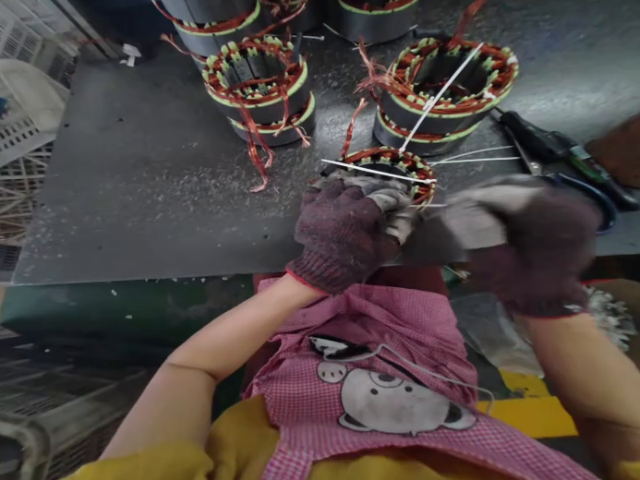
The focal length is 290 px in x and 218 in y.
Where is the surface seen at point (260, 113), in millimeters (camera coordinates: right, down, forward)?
(-74, -206, 330)

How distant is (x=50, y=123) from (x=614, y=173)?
0.830 m

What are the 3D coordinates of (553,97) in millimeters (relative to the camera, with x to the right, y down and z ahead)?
(309, -253, 390)

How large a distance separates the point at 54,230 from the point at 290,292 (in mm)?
364

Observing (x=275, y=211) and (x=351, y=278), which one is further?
(x=275, y=211)

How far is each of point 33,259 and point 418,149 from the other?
544 mm

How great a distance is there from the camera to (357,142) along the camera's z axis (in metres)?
0.446

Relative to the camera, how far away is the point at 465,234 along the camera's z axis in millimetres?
214

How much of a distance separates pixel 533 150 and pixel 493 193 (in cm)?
23.4

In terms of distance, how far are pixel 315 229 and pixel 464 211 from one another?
0.119 metres

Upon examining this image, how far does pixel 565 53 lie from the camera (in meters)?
0.401

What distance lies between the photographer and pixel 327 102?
1.326ft

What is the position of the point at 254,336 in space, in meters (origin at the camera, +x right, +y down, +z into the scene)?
(-0.065, 0.124, 0.292)

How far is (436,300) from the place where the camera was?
52.5 centimetres

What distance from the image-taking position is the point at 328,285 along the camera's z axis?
267 mm

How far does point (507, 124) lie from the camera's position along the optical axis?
371 millimetres

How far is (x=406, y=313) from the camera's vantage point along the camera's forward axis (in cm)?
51.6

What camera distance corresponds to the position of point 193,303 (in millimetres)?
1076

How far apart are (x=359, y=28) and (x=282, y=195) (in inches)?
14.55
